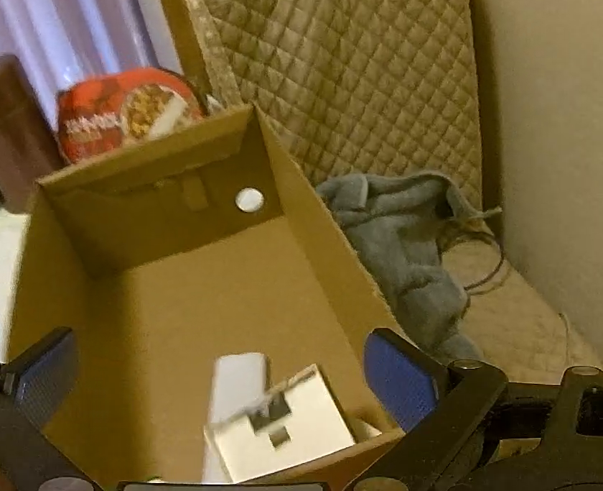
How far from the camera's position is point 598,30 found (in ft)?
1.944

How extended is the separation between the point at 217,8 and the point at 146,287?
14.61 inches

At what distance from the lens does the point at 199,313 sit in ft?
1.539

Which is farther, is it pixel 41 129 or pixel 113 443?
pixel 41 129

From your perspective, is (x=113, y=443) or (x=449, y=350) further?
(x=449, y=350)

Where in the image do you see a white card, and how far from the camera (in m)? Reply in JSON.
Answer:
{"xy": [282, 420], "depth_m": 0.318}

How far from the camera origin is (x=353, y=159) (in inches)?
31.91

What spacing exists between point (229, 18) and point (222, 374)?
0.463 metres

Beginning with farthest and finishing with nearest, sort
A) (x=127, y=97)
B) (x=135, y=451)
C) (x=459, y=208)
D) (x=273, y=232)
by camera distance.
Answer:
(x=459, y=208) > (x=127, y=97) > (x=273, y=232) > (x=135, y=451)

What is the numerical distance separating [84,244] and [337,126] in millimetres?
424

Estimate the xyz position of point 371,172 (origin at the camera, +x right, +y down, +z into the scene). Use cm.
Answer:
(11.0, -11.1, 83.0)

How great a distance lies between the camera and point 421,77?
77.8cm

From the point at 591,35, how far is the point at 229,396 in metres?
0.629

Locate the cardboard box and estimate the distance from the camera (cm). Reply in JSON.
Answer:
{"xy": [151, 285], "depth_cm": 50.3}

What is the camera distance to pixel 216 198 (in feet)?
1.656

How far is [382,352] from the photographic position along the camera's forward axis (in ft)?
0.412

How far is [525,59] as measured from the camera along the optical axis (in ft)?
2.507

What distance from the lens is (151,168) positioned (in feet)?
1.518

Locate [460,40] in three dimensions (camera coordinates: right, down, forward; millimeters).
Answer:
(251, -305, 760)
